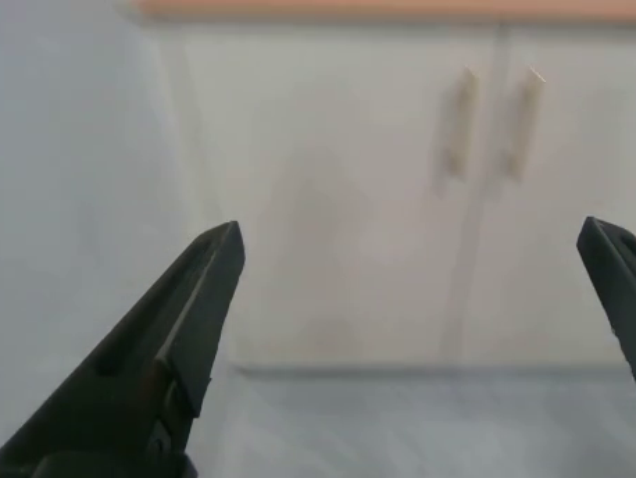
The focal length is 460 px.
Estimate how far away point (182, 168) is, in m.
0.648
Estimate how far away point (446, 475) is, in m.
0.884
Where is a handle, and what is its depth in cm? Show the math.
Pixel: (531, 91)
Endpoints: (513, 175), (536, 72)
Size in pixels = √((536 − 513)² + (175 − 72)²) = 106 px
Actual size ≈ 14.6 cm
Distance from the camera = focal length × actual size ÷ size in pixels = 460 × 14.6 ÷ 106 = 63.4 cm
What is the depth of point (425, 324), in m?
0.865
